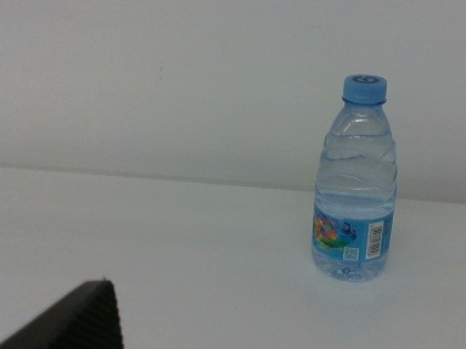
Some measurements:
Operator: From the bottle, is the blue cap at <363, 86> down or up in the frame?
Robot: Up.
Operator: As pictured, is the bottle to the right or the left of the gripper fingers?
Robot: Right.
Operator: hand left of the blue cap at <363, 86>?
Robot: Yes.
